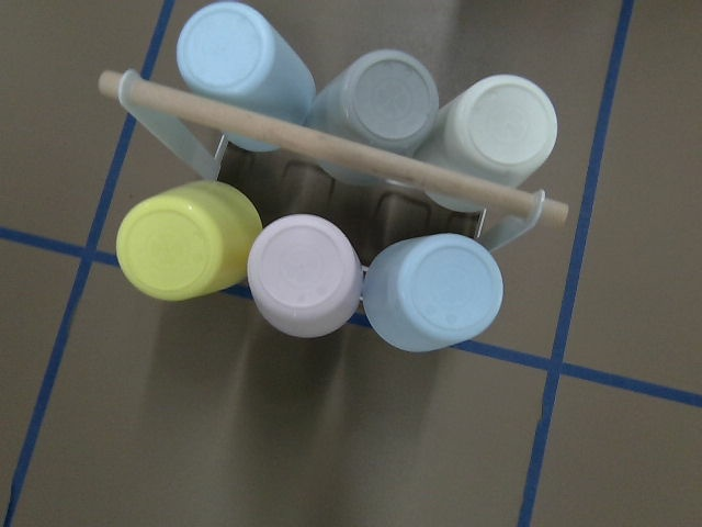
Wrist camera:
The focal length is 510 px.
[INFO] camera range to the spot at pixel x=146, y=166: 17.2 in.
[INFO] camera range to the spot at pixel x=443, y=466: 15.9 in.
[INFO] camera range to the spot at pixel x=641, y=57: 17.4 in.
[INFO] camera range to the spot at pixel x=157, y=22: 17.8 in.
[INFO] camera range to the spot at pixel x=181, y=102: 10.4 in.
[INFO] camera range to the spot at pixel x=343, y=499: 15.8 in.
